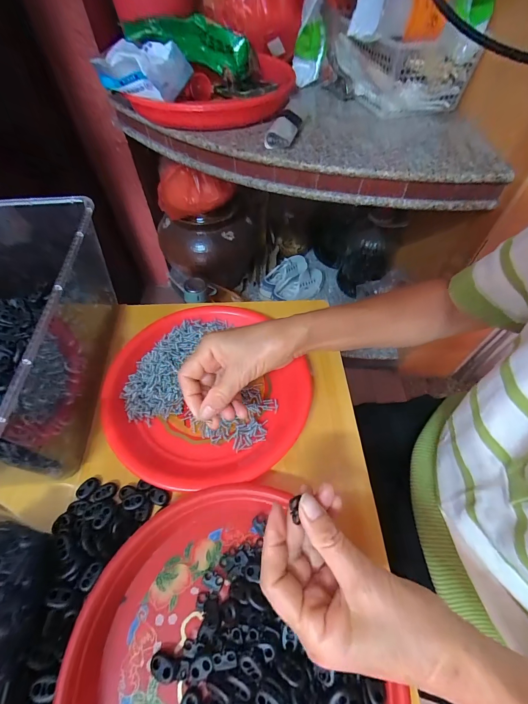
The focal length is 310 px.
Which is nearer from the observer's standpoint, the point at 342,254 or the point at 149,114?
the point at 149,114

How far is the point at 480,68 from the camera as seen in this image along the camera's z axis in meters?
0.593

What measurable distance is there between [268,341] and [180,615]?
24.1 cm

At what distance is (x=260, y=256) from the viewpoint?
1.077m

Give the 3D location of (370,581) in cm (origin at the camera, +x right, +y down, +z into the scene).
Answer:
(6.3, 13.5, 18.2)

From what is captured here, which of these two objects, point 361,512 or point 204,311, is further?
point 204,311

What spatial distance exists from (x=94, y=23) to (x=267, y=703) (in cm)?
100.7

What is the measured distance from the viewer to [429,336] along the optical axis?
354mm

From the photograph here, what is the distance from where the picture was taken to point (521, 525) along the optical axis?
0.706ft

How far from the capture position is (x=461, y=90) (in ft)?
2.027

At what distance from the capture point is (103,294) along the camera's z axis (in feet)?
1.421

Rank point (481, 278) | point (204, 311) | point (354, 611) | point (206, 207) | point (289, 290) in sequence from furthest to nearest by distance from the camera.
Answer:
point (289, 290)
point (206, 207)
point (204, 311)
point (481, 278)
point (354, 611)

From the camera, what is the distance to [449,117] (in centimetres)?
63.1

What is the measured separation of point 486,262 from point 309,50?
0.690 meters

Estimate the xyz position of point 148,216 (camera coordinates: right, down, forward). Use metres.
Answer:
(-0.379, -0.444, 1.014)

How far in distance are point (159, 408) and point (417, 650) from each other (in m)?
0.293

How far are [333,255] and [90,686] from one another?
44.64 inches

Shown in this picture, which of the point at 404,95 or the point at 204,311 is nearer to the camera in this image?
the point at 204,311

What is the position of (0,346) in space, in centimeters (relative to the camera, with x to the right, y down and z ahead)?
(-29.8, -0.6, 35.0)

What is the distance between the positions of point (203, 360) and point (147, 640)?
23.0cm

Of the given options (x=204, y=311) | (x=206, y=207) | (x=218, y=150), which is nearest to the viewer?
(x=204, y=311)

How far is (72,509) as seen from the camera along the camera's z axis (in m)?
0.298

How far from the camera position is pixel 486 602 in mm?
262
